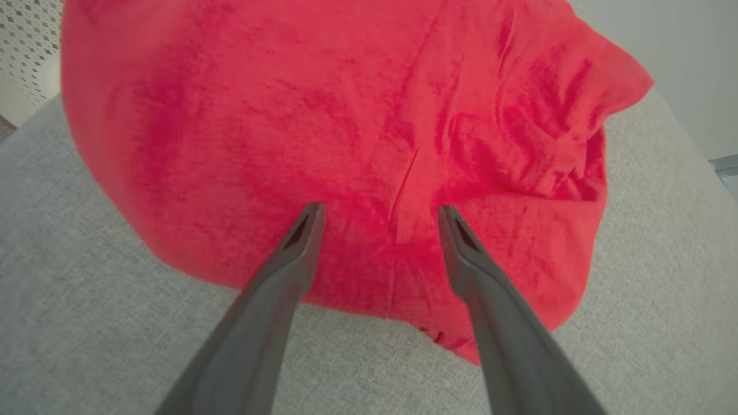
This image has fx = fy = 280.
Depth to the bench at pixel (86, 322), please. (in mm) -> About 88 mm
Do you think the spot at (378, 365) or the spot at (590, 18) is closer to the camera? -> The spot at (378, 365)
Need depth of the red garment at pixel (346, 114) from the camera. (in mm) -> About 124 mm
